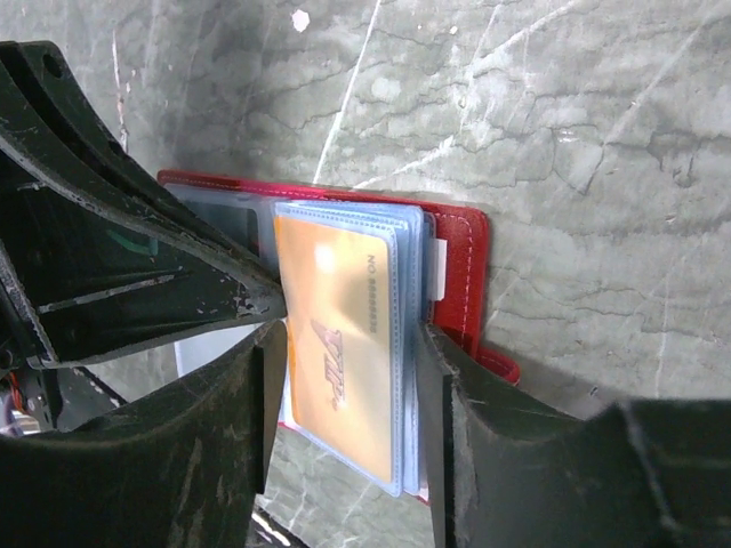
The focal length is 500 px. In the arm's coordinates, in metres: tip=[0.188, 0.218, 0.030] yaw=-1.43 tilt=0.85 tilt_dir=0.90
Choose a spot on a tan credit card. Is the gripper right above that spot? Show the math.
Tan credit card: pixel (334, 259)
Where the gripper would land: (365, 326)
Gap right in the image ≈ -0.012 m
Gap up in the image ≈ 0.019 m
Image right, in the arm's axes = (cos(yaw), sin(yaw)) = (cos(-1.43), sin(-1.43)) = (0.140, -0.990)
Image up, in the arm's axes = (-sin(yaw), cos(yaw)) = (0.990, 0.140)
Move = gap right × image right + gap up × image up = -0.012 × (0.140, -0.990) + 0.019 × (0.990, 0.140) = (0.017, 0.015) m
Goal = tip + move = (0.188, 0.218) + (0.017, 0.015) = (0.205, 0.233) m
Length of the move = √(0.017² + 0.015²) = 0.023 m
Lined up (within 0.02 m)? 0.023 ≥ 0.02, so no
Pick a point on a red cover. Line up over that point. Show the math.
Red cover: pixel (462, 222)
Where the gripper would land: (365, 326)
Gap right in the image ≈ 0.025 m
Gap up in the image ≈ 0.034 m
Image right, in the arm's axes = (cos(yaw), sin(yaw)) = (cos(-1.43), sin(-1.43)) = (0.140, -0.990)
Image up, in the arm's axes = (-sin(yaw), cos(yaw)) = (0.990, 0.140)
Move = gap right × image right + gap up × image up = 0.025 × (0.140, -0.990) + 0.034 × (0.990, 0.140) = (0.037, -0.020) m
Goal = tip + move = (0.188, 0.218) + (0.037, -0.020) = (0.225, 0.198) m
Length of the move = √(0.037² + (-0.020)²) = 0.042 m
Lined up to begin with (within 0.02 m)? 0.042 ≥ 0.02, so no
